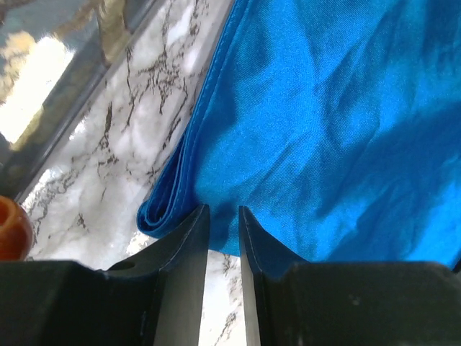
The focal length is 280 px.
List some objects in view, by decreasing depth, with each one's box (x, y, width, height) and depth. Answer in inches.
1. blue cloth: [138, 0, 323, 267]; 6.1 in
2. clear plastic container: [0, 0, 164, 203]; 4.2 in
3. orange round object: [0, 196, 33, 65]; 3.2 in

